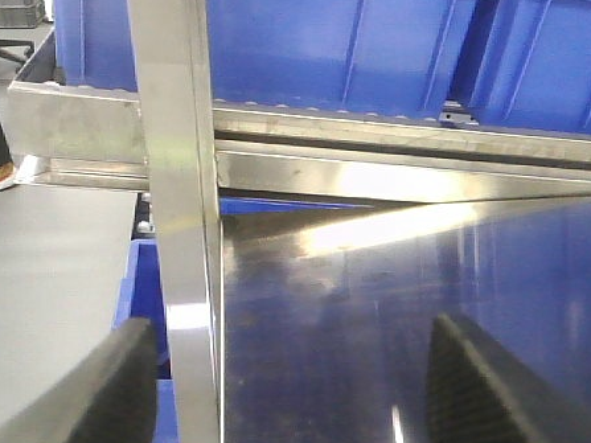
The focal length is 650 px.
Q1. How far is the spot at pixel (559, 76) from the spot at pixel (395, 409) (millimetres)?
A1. ~479 mm

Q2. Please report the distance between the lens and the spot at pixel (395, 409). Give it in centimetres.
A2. The camera is 43.4 cm from the spot at pixel (395, 409).

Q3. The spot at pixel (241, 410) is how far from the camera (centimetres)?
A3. About 43.2 cm.

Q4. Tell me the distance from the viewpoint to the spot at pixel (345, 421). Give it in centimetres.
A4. Maybe 42.6 cm.

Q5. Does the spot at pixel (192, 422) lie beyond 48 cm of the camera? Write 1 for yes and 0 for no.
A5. 1

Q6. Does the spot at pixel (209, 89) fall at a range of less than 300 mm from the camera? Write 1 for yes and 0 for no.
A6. 0

